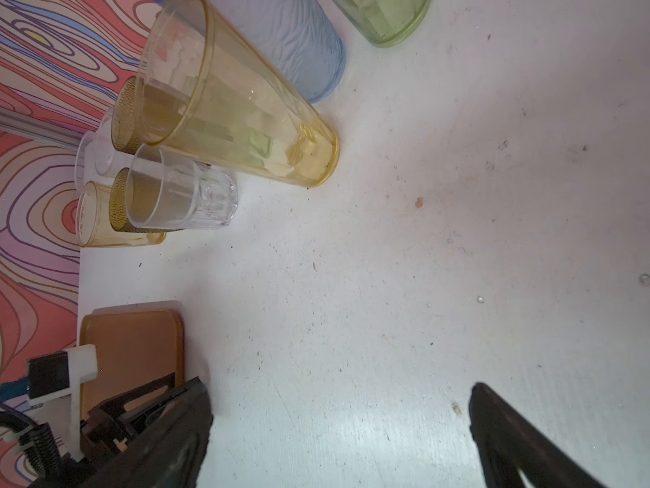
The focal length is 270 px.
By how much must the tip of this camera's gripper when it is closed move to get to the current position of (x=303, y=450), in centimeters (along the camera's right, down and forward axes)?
(-2.1, 12.4, 15.2)

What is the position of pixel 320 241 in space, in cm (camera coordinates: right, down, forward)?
(-0.4, -0.2, 25.6)

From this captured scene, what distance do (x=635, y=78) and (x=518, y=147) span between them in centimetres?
5.9

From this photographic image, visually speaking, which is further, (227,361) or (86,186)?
(86,186)

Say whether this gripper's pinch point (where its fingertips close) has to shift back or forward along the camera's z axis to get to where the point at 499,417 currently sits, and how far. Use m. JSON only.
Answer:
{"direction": "back", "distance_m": 0.019}

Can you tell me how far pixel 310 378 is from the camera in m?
0.250

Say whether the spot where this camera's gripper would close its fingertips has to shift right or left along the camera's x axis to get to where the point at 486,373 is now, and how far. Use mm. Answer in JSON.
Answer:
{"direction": "right", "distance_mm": 101}

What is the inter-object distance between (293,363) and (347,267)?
0.103 metres

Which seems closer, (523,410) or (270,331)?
(523,410)

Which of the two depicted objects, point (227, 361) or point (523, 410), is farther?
point (227, 361)

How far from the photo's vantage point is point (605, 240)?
0.144m

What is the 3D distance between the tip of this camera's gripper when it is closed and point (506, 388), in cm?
13.5

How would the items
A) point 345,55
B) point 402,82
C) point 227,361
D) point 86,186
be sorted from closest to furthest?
point 402,82 < point 345,55 < point 227,361 < point 86,186

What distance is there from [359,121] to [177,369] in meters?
0.357

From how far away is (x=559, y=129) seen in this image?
6.28 inches

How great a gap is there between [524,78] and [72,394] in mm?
435

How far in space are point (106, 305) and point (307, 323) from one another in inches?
19.79

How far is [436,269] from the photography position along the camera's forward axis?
7.66 inches

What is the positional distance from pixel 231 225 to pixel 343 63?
0.686 ft

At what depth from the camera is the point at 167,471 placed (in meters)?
0.073

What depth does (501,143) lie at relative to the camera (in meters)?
0.177

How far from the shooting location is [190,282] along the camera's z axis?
14.97 inches

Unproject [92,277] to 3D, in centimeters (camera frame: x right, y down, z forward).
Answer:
(-49.9, 6.7, 60.7)

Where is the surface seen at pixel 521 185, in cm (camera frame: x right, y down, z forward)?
(12.5, -3.5, 16.9)

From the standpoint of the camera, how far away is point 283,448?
260 millimetres

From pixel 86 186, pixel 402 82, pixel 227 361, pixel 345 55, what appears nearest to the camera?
pixel 402 82

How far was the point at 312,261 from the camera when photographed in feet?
0.855
